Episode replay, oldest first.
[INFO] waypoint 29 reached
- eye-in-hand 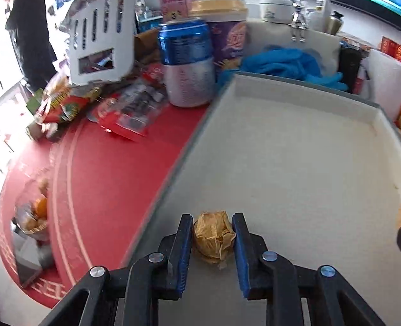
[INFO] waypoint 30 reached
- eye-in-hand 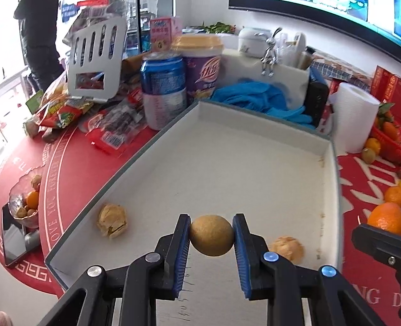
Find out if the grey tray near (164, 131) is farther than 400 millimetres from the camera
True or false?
false
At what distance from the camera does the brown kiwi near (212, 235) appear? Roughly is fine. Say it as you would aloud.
one hundred millimetres
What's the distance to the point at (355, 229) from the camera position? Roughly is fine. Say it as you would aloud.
ninety millimetres
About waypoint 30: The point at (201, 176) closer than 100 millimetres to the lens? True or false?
false
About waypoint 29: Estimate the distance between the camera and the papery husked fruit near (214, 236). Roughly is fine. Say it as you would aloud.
ninety-seven millimetres
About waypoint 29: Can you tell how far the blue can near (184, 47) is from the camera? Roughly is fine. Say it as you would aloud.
one hundred eighty-four millimetres
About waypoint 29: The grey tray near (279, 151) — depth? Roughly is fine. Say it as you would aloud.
one hundred seventy millimetres
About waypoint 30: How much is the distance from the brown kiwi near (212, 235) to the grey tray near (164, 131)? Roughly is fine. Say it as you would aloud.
one hundred sixty-two millimetres
